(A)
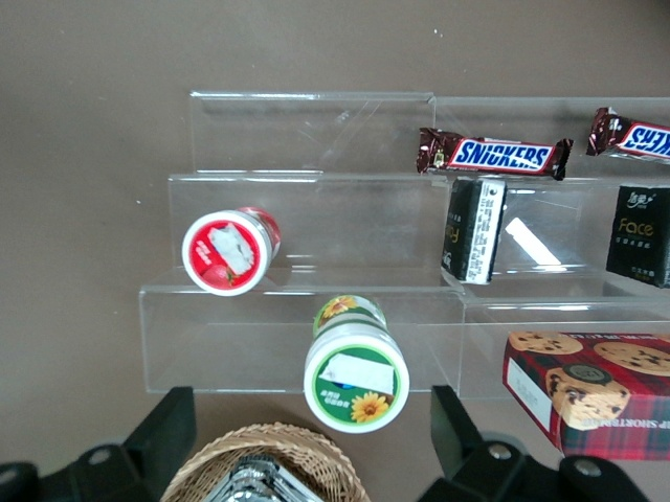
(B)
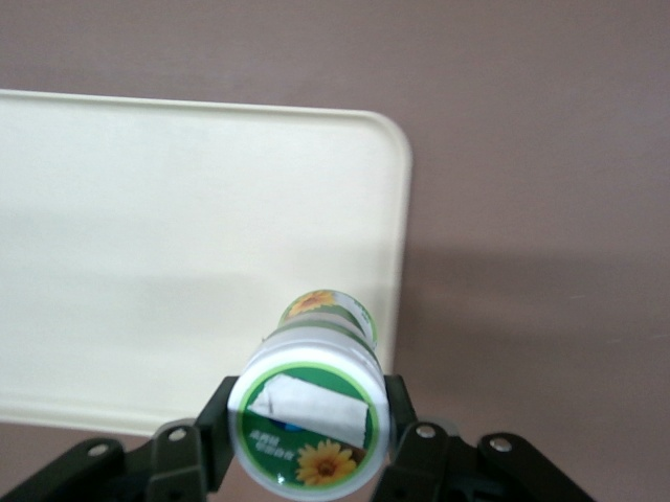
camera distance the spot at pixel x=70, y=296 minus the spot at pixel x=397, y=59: 0.049 metres.
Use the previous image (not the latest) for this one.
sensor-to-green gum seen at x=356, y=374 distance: 0.205 metres.
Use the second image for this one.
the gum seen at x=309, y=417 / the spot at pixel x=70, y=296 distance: 0.299 metres.
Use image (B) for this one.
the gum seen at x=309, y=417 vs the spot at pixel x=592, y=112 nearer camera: The gum seen at x=309, y=417.
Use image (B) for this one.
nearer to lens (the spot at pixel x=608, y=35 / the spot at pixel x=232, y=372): The spot at pixel x=608, y=35.
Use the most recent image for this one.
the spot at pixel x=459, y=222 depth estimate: 0.297 metres.
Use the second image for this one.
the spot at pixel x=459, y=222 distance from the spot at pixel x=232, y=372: 0.216 metres.
